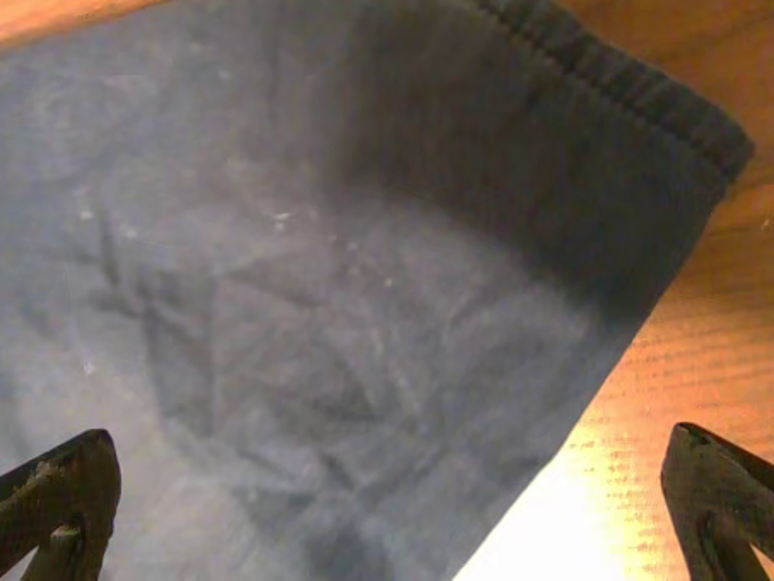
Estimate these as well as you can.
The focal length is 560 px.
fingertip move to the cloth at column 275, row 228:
3.5 cm left, 1.1 cm up, 9.2 cm forward
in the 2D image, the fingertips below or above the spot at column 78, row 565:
above
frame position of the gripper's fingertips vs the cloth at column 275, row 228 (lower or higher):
lower
